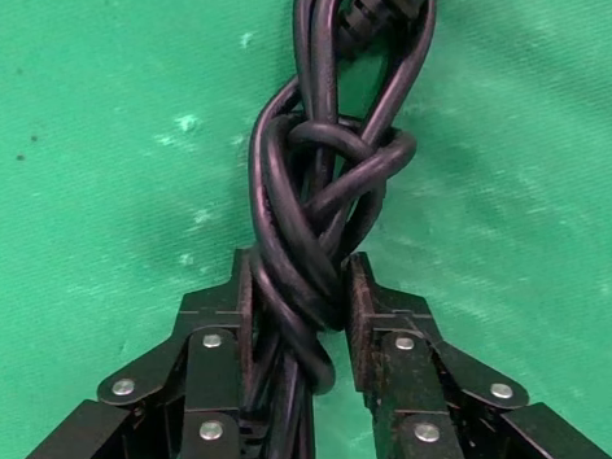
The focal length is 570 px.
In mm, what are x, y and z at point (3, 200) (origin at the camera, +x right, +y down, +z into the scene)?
(-92, -9, 167)

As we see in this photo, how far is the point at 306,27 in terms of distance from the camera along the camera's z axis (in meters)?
0.157

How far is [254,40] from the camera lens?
0.554ft

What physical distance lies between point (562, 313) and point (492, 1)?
10.1cm

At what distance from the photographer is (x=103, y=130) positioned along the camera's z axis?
0.549 ft

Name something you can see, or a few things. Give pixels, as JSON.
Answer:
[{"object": "cord", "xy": [318, 196]}]

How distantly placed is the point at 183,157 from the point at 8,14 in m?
0.064

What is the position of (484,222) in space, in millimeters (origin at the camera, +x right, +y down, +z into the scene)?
(56, -2, 184)

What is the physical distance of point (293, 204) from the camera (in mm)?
143

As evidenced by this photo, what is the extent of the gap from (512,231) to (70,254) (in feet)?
0.459

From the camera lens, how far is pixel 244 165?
17.3 centimetres

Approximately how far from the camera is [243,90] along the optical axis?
170 millimetres

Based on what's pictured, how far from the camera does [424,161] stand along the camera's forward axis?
180 millimetres

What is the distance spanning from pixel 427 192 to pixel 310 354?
0.066 metres

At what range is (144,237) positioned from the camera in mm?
172
